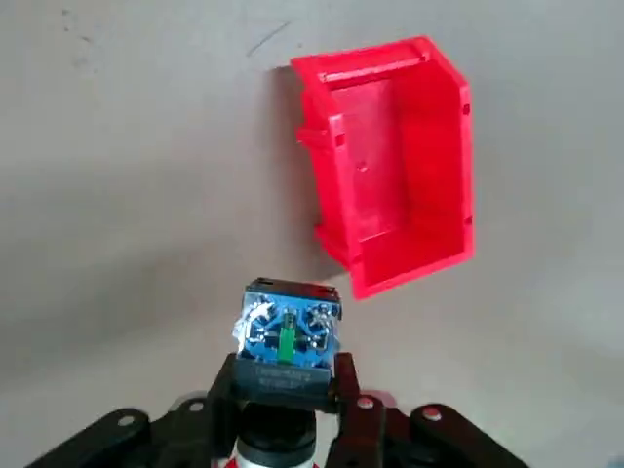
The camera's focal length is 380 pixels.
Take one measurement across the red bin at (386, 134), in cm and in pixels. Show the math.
True size ~ 18.0 cm
Edge pixels: (372, 47), (411, 279)
Apparent size = sqrt((411 - 372)**2 + (279 - 47)**2) = 235 px
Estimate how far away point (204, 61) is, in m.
0.271
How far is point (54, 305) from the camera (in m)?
0.286
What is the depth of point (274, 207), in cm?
32.2
